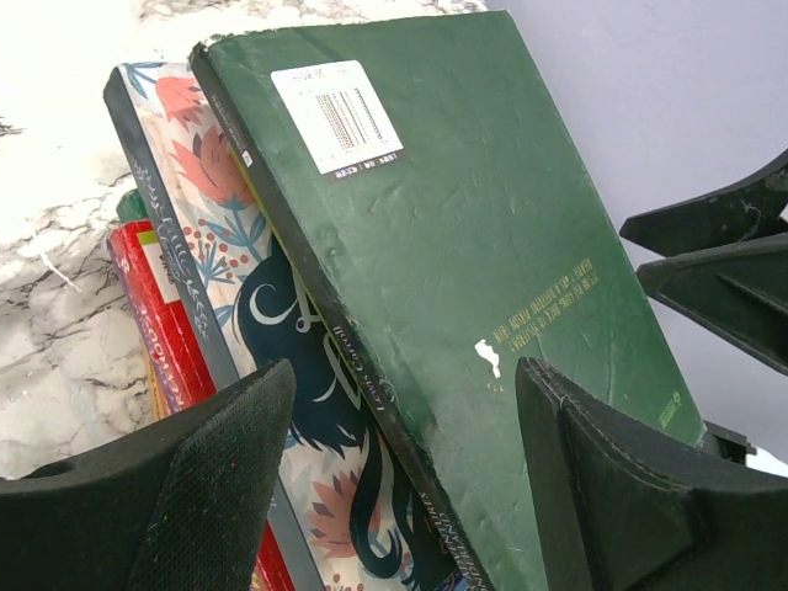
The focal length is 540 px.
Operator: how much do we shift the wrist sideways to center the fingers on the green book at (426, 196)
No need to be exact.
Robot: For the green book at (426, 196): 7 mm to the right.
Operator: I'd like the distance from the camera to the green book at (426, 196). No need to be exact.
Robot: I'd estimate 176 mm.
